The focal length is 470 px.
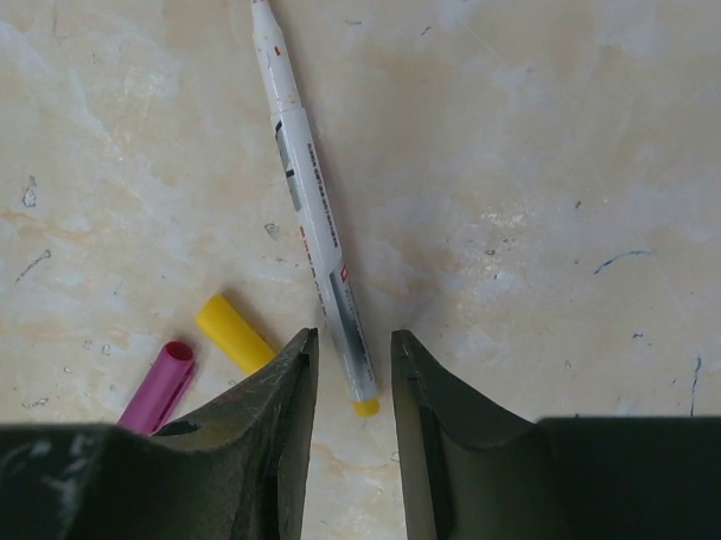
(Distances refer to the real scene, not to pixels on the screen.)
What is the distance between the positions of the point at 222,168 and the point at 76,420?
11.7 cm

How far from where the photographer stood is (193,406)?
17.1 cm

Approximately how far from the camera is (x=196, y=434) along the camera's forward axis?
0.225ft

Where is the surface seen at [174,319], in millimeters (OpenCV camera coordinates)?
(-63, 17, 159)

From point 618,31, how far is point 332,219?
0.093 m

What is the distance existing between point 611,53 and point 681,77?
20 mm

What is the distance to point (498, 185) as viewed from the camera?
0.136 m

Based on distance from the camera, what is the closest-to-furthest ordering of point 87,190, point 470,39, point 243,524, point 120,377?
point 243,524 → point 470,39 → point 87,190 → point 120,377

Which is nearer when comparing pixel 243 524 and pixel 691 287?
pixel 243 524

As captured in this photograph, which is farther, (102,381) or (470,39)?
(102,381)

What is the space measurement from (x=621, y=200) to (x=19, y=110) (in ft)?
0.596

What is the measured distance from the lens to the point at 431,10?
122 millimetres

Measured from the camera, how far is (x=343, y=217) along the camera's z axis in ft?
0.469

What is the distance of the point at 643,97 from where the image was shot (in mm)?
125

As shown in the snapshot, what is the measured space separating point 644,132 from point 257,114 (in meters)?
0.110

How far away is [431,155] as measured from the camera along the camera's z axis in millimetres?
135

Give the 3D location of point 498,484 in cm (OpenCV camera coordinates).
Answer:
(1.4, 2.2, 4.7)

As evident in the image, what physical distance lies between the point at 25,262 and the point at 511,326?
0.537 ft

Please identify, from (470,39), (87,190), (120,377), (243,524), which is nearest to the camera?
(243,524)

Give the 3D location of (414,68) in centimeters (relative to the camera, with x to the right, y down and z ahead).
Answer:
(1.5, -5.6, 12.7)

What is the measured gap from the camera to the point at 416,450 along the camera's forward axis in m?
0.085

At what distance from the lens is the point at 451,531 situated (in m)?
0.065
